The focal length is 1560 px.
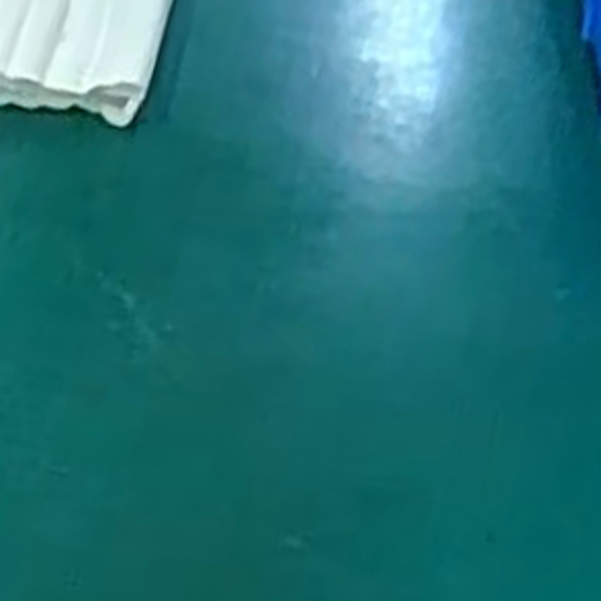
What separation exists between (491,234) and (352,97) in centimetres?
7.9

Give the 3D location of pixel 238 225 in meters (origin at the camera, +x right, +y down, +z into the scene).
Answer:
(-0.019, -0.023, 0.498)

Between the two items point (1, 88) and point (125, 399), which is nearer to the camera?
point (125, 399)

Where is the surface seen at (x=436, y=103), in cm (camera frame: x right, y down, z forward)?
(4.8, -6.9, 55.0)

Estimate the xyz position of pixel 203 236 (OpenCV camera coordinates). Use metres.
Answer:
(-0.030, -0.020, 0.495)

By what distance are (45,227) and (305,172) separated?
0.085 meters

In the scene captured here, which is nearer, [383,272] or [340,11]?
[383,272]

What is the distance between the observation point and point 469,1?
23.23 inches

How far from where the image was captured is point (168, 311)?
1.555 feet

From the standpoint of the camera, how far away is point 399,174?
1.716 ft

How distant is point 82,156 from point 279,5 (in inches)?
3.97

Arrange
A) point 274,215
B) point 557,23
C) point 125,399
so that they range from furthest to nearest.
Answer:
point 557,23 > point 274,215 > point 125,399

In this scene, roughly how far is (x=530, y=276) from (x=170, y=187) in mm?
120

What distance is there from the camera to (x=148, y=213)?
0.503 metres

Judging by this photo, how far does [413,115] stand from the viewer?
545 mm

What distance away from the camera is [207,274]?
0.484 meters

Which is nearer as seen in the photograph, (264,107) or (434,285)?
(434,285)

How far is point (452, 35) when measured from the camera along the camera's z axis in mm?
576

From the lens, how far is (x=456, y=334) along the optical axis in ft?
1.546

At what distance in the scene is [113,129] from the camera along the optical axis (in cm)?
53.2

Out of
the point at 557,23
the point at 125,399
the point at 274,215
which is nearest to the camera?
the point at 125,399

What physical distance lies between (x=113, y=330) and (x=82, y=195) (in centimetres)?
6.0

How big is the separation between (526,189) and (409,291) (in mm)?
62
